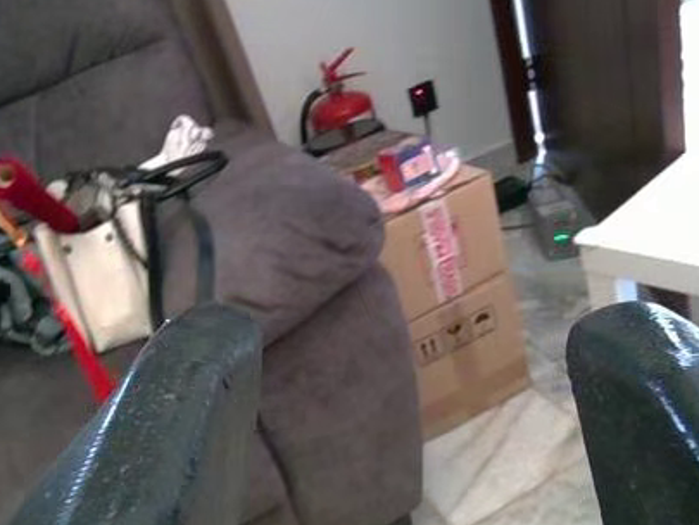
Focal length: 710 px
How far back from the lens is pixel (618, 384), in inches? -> Somewhere near 3.3 in.
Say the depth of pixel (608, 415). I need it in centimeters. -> 8.6 cm.
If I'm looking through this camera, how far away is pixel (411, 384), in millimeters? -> I'd say 899 mm.
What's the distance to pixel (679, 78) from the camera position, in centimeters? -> Estimated at 106.2 cm.
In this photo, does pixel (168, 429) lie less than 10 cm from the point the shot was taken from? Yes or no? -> Yes
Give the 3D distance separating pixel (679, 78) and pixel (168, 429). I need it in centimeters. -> The distance is about 116.2 cm.
